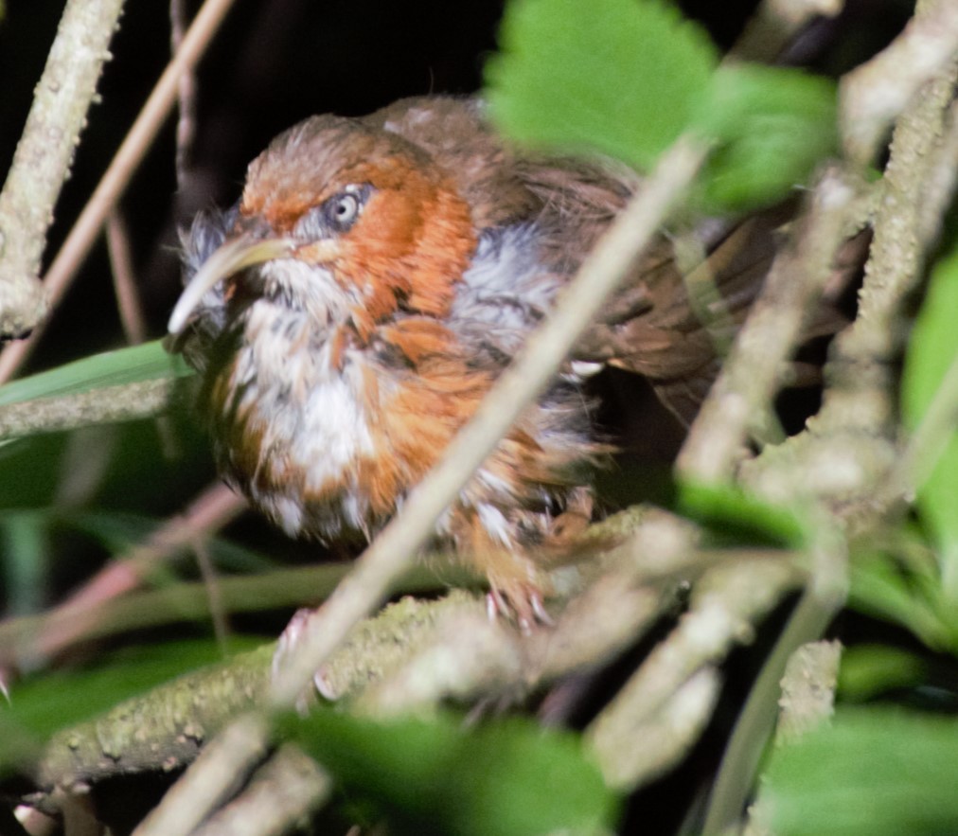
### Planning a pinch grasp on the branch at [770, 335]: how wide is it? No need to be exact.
1 cm

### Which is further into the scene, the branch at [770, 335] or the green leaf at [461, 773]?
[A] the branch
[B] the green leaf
A

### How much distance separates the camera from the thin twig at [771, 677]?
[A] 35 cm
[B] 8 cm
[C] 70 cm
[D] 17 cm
A

